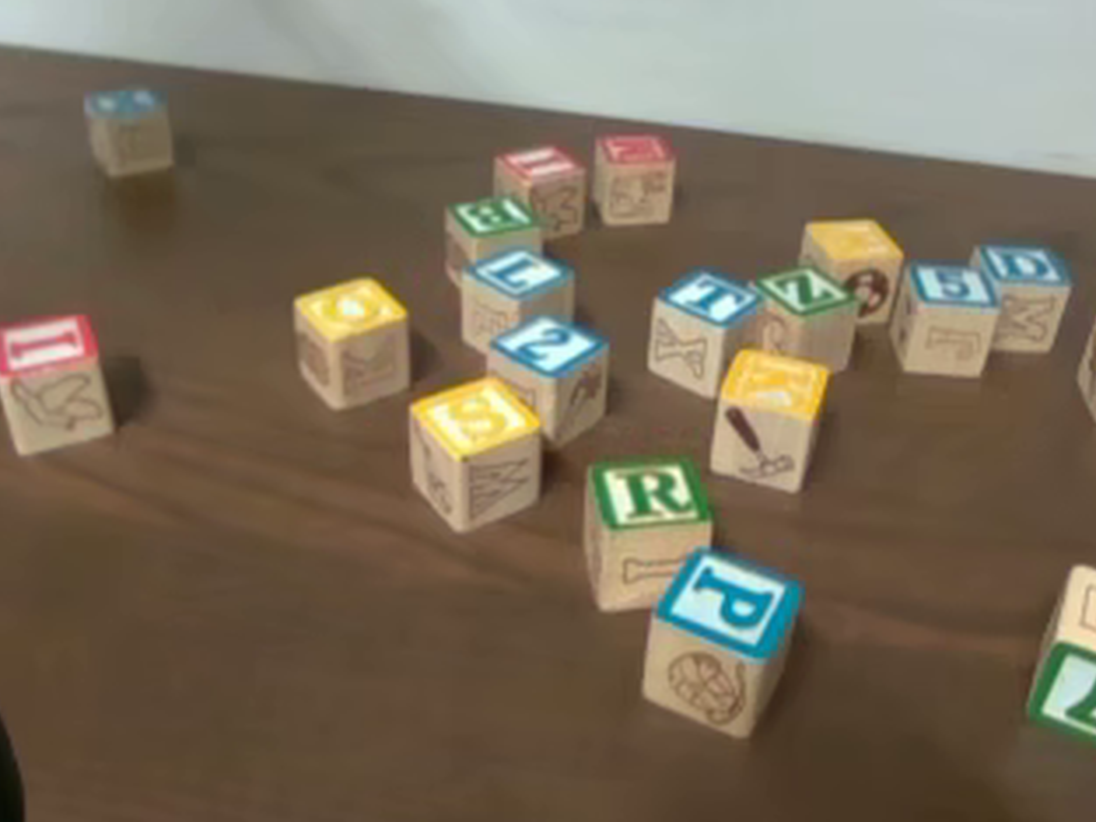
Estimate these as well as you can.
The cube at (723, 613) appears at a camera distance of 278 mm.
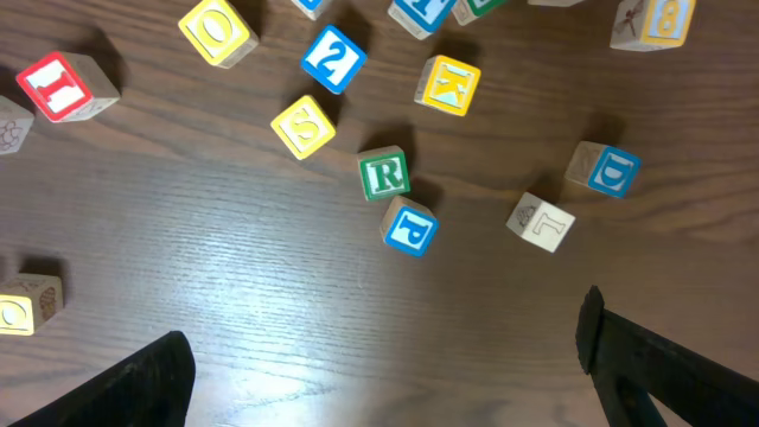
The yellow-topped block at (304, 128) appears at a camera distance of 237 mm.
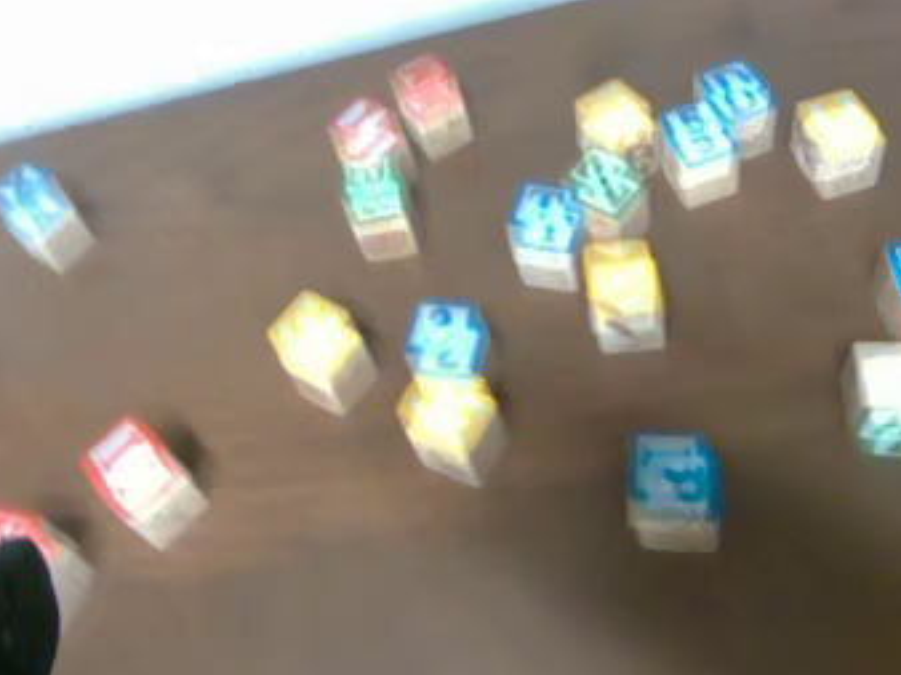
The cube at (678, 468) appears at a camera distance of 334 mm.
